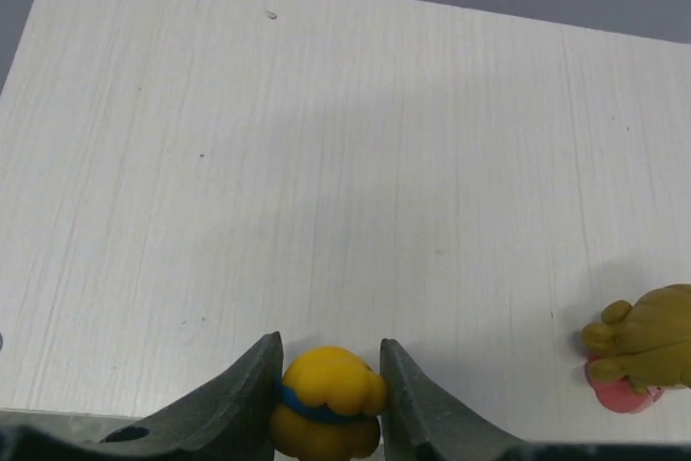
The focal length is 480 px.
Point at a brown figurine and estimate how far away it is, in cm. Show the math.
Position in the image: (680, 337)
Edges: (662, 288), (665, 387)
Apparent size = sqrt((665 - 662)^2 + (387 - 288)^2) = 99 px
Actual size: about 3.1 cm
Distance from the camera = focal length * actual size / apparent size = 480 * 3.1 / 99 = 15.0 cm
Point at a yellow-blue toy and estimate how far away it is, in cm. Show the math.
Position in the image: (323, 425)
Edges: (280, 397), (377, 424)
Apparent size = sqrt((377 - 280)^2 + (424 - 397)^2) = 101 px
Actual size: about 2.7 cm
Distance from the camera = focal length * actual size / apparent size = 480 * 2.7 / 101 = 12.8 cm
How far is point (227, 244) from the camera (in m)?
0.178
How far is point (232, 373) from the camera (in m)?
0.110
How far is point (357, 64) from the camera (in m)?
0.212
